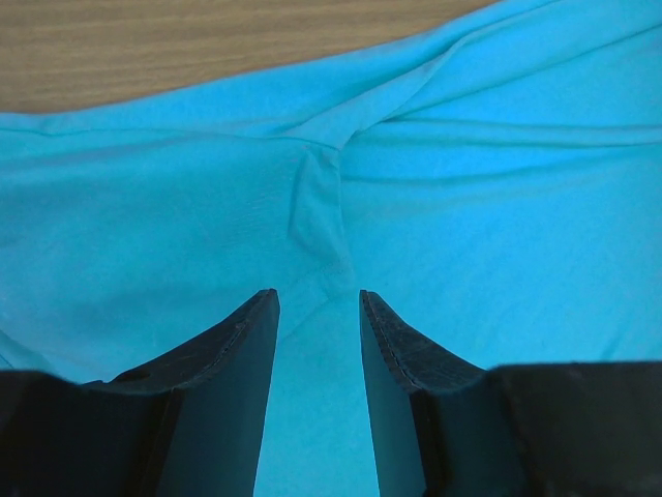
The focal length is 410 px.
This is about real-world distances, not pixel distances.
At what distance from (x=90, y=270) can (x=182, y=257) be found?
1.68 inches

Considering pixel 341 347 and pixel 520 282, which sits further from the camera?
pixel 520 282

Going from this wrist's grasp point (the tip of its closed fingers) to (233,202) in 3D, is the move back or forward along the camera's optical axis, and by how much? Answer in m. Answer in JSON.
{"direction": "forward", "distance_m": 0.058}

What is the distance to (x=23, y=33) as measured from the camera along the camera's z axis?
185mm

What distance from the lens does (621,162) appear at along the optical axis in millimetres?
299

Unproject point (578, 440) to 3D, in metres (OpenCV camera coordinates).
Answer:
(0.018, 0.014, 0.030)

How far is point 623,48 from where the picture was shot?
284mm

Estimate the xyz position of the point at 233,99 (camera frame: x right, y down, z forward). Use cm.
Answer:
(-5.2, -8.0, 20.9)

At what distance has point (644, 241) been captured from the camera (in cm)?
31.5

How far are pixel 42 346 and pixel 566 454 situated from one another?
22.9cm

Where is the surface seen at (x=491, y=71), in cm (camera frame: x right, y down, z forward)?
(9.8, -11.3, 25.0)

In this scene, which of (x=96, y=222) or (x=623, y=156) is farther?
(x=623, y=156)

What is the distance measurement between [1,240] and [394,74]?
0.712ft

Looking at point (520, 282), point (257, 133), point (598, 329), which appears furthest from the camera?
point (598, 329)

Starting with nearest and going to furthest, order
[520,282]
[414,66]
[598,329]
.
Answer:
[414,66] < [520,282] < [598,329]

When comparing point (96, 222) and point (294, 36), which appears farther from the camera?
point (294, 36)

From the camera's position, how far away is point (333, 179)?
8.41 inches

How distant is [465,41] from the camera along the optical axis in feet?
0.777

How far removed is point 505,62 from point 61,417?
11.27 inches

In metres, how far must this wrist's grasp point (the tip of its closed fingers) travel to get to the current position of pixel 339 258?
0.079

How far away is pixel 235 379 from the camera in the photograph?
8.7cm

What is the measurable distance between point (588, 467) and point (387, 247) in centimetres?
21.9

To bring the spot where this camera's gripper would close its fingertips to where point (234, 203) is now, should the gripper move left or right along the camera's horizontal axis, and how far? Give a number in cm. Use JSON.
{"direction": "left", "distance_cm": 4.5}

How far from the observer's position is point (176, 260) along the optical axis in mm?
203

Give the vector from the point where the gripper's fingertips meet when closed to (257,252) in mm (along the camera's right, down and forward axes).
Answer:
(-35, -17, 66)

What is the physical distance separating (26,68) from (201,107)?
0.079 m

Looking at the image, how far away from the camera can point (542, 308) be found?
29.0 centimetres
